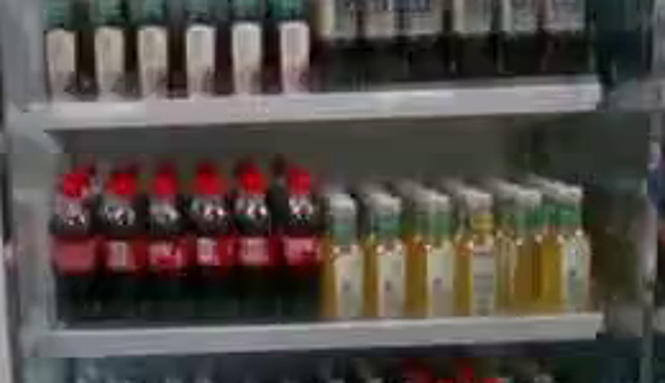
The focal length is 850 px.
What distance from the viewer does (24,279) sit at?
1.202 m

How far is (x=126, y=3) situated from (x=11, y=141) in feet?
1.004

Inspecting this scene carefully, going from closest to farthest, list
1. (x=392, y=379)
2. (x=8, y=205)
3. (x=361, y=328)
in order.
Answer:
(x=8, y=205)
(x=361, y=328)
(x=392, y=379)

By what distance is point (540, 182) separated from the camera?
148.4cm

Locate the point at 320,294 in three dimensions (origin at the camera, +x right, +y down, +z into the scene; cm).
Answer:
(-2.3, 16.9, 137.9)

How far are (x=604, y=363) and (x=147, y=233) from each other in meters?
0.763

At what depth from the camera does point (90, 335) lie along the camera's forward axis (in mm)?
1271

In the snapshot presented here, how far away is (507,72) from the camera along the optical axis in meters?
1.440

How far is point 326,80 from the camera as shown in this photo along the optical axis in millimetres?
1388

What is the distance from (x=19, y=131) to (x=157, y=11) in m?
0.294

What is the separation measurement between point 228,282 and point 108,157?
417mm

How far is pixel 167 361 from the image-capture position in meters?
1.501

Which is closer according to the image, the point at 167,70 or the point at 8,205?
the point at 8,205

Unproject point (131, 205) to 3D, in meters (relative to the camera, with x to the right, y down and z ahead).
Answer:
(-0.321, 0.022, 1.318)

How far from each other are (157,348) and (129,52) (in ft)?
1.537

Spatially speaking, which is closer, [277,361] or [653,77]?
[653,77]

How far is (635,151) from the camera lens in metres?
1.340

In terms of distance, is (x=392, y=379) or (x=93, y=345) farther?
(x=392, y=379)

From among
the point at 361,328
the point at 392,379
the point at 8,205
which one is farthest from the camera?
the point at 392,379

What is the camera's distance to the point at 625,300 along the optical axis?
136.7 centimetres

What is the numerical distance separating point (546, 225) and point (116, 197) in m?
0.685

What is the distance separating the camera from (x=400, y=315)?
1.377 meters

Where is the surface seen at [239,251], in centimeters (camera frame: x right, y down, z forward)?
(-15.0, 9.5, 132.4)
